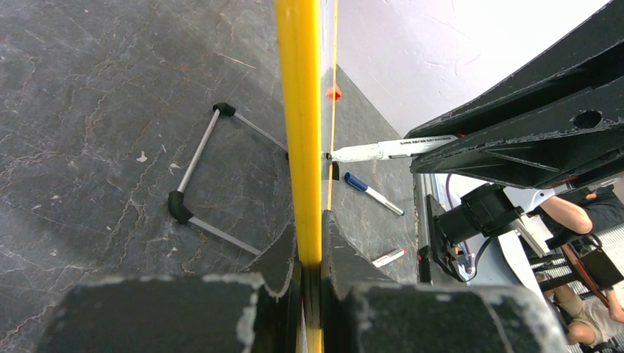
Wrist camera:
### Determine whether the point at x=79, y=223 or the point at x=547, y=79 is closer to the camera.
the point at x=547, y=79

### Give me the range from the camera to the marker @ x=375, y=151. Give it in inches.
6.7 in

### What distance is the point at x=134, y=220 from the camera at? Give it in inches.
8.3 in

### Is it the point at x=54, y=140 or the point at x=354, y=79 that's closer to the camera?
the point at x=54, y=140

### closest to cam between the point at x=505, y=207 and the point at x=276, y=221?
the point at x=276, y=221

